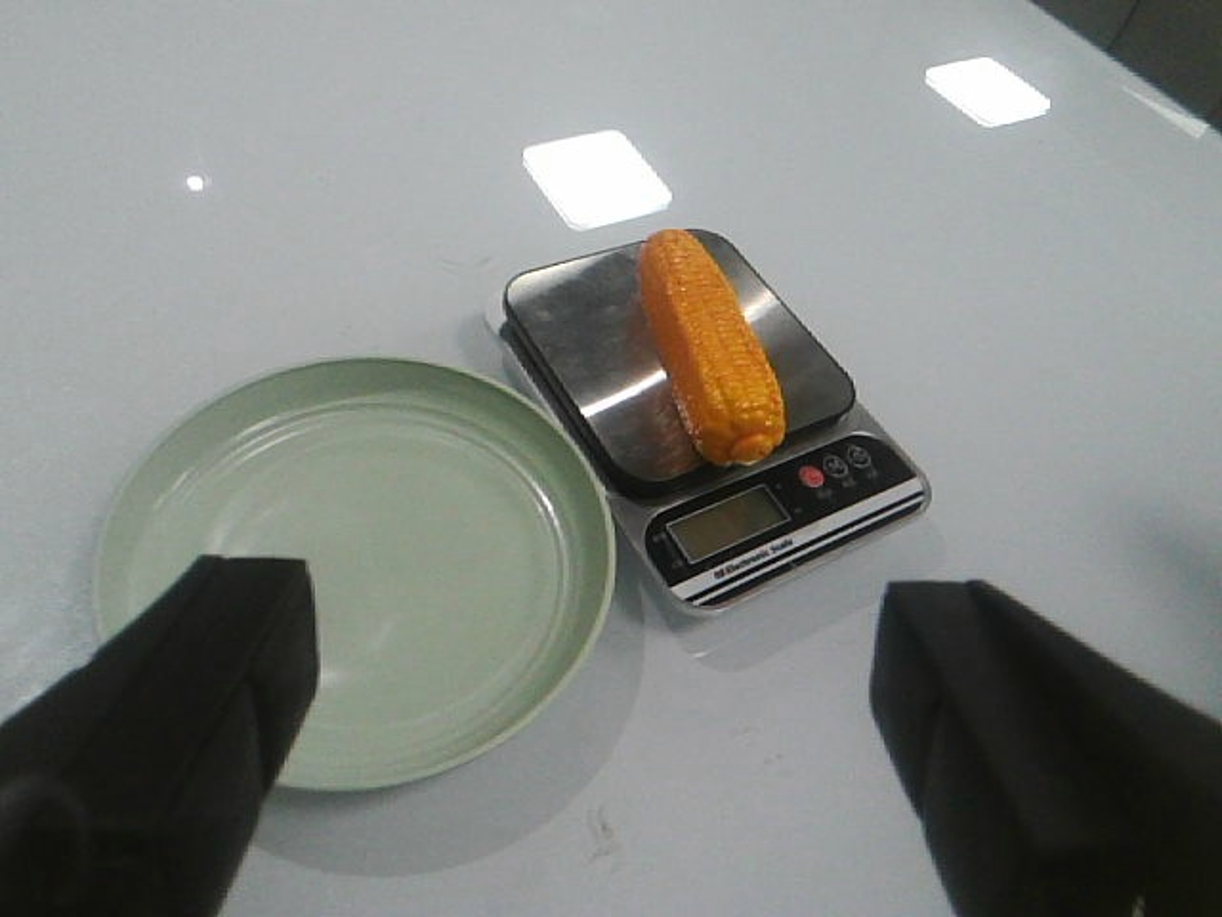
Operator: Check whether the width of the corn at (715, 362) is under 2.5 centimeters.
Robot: No.
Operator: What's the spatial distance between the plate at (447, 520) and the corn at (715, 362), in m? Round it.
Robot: 0.13 meters.
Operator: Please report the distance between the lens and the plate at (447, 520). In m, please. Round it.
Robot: 0.41 meters.
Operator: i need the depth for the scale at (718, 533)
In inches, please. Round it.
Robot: 16 inches.
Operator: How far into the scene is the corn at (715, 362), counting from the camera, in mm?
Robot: 395 millimeters.
